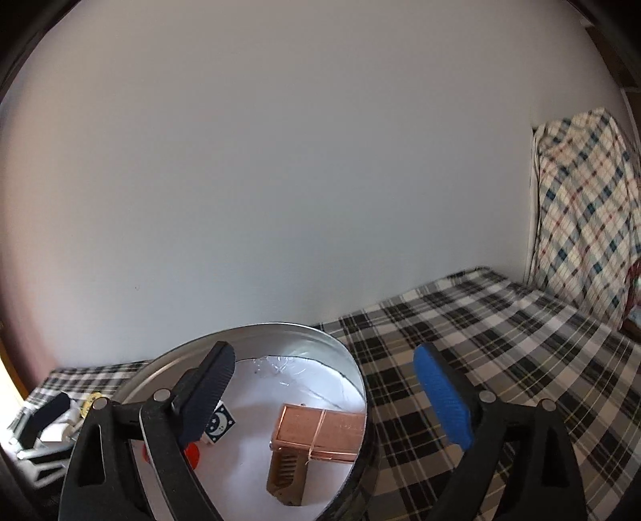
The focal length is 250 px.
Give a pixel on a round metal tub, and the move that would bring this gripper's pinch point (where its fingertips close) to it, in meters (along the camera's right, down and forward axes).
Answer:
(257, 335), offset (-0.080, 0.035, 0.154)

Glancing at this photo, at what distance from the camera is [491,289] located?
1.120 feet

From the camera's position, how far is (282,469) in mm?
136

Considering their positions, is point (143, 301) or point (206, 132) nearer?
point (206, 132)

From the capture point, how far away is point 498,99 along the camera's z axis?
1.040 feet

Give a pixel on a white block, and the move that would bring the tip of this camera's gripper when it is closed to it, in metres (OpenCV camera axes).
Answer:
(218, 425), offset (-0.100, 0.106, 0.059)

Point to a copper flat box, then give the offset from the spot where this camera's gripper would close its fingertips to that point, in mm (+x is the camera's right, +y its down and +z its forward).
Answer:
(321,429), offset (-2, 75, 25)

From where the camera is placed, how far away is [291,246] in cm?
35.6

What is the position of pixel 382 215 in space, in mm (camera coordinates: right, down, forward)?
(92, -92, 362)

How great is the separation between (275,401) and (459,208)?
0.411 m

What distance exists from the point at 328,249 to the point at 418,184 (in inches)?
7.11

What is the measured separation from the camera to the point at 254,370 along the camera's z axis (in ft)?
0.933

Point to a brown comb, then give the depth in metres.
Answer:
[287,477], 0.129 metres

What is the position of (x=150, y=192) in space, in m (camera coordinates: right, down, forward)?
(-0.269, -0.129, 0.299)

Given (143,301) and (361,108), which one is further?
(143,301)

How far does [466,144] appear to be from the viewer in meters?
0.342

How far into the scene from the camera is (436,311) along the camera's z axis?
0.333 meters

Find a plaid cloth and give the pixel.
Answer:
(585, 209)

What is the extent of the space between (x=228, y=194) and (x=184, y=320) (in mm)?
219

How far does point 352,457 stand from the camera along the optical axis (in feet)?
0.444

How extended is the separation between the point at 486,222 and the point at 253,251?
1.407 feet
